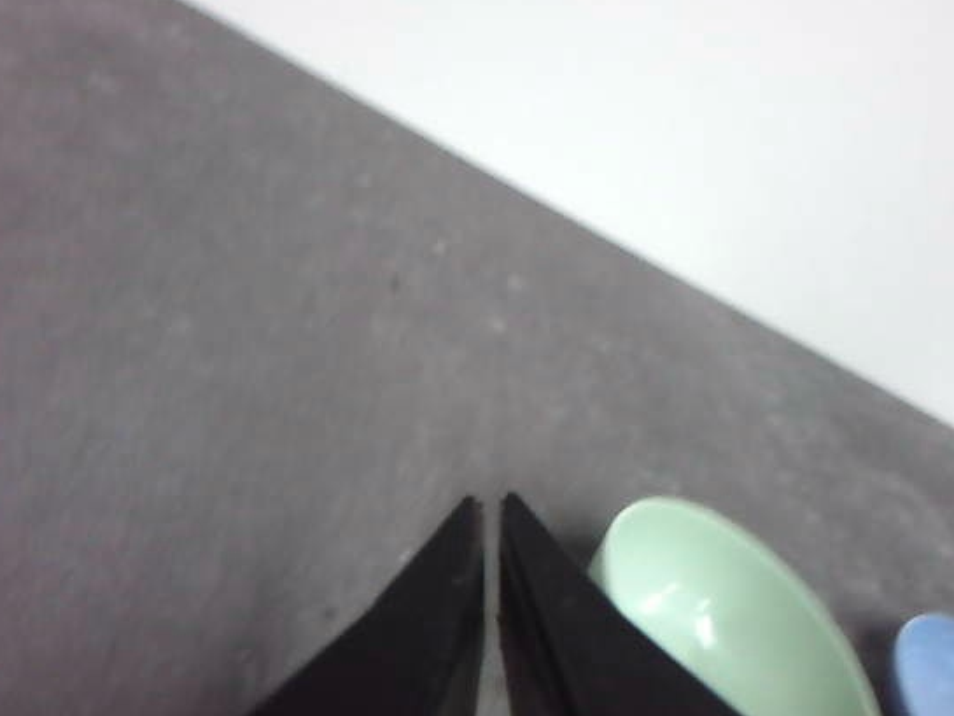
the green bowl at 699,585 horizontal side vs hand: Right.
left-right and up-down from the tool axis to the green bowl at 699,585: Right 97 mm and down 176 mm.
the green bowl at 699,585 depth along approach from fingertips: 206 mm.
